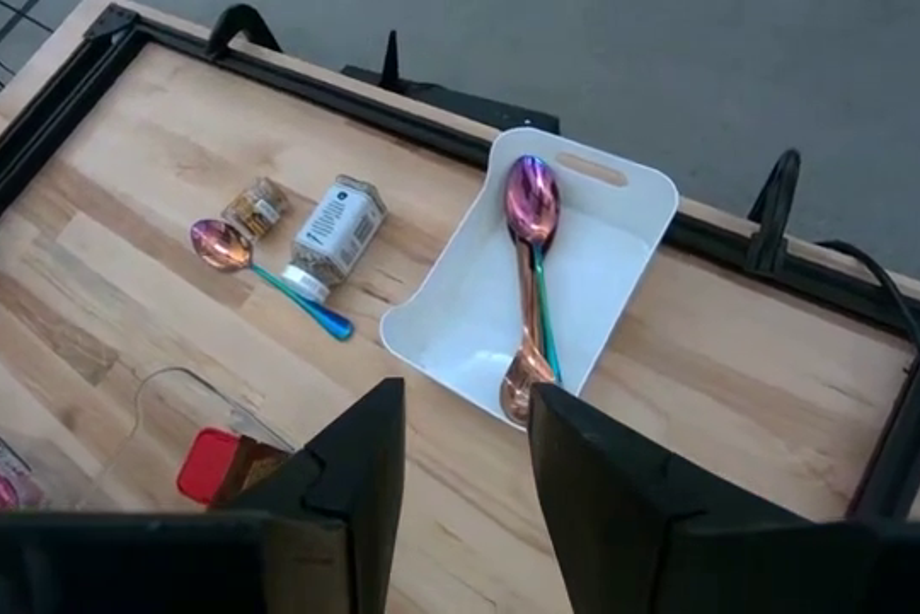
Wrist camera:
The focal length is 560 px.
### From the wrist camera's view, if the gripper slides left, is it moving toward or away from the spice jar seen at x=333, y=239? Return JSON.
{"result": "toward"}

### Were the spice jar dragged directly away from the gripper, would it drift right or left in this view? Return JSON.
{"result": "left"}

